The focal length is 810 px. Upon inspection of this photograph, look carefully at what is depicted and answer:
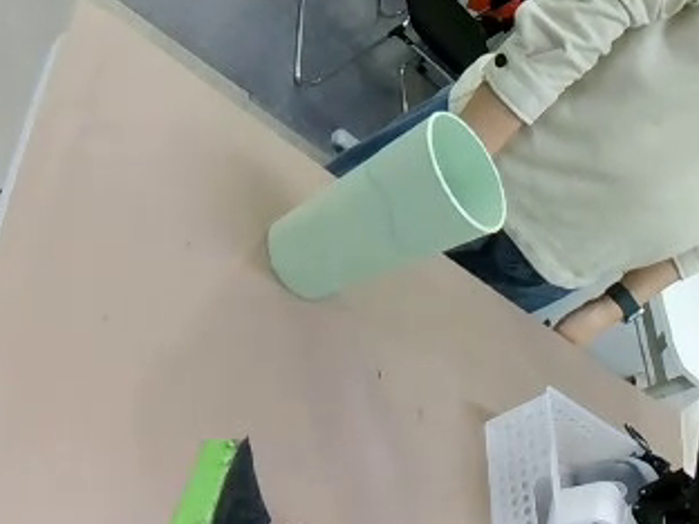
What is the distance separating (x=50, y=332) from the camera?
42.5 centimetres

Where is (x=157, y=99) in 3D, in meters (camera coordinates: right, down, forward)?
(-0.137, -0.114, 0.559)

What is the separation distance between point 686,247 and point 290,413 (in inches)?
23.18

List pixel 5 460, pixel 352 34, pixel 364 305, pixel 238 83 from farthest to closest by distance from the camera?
pixel 352 34, pixel 238 83, pixel 364 305, pixel 5 460

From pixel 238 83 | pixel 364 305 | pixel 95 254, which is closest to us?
pixel 95 254

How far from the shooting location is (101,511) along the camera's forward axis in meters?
0.407

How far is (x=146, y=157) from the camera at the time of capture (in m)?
0.531

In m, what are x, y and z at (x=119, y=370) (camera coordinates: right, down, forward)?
(-0.132, 0.063, 0.453)

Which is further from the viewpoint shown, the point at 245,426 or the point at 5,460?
the point at 245,426

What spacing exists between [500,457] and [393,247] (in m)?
0.264

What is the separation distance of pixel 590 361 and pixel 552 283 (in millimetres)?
111

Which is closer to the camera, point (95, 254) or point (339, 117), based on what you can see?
point (95, 254)

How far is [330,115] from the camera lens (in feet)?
8.022

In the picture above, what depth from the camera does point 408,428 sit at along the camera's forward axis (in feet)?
2.113

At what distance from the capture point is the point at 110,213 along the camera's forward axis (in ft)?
1.608

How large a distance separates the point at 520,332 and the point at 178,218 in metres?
0.459

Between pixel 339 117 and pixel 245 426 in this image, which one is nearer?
pixel 245 426

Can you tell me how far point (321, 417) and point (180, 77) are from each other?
27.0cm

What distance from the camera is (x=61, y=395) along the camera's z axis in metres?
0.416

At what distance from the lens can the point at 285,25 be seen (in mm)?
2444

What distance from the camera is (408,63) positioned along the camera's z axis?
2.991 metres

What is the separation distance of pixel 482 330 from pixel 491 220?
0.937ft

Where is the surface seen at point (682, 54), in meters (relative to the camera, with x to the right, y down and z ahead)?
(0.340, -0.210, 0.764)
